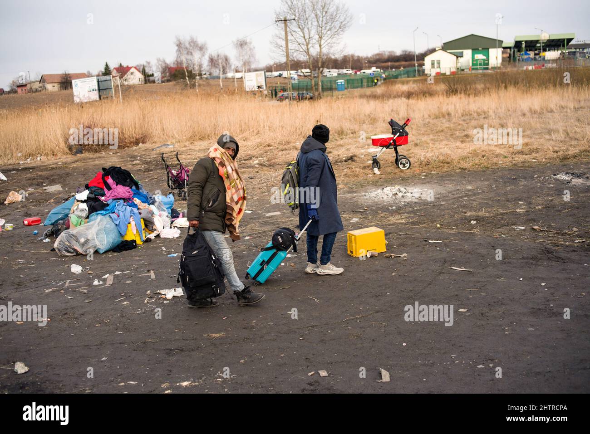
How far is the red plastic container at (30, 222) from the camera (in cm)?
1009.4
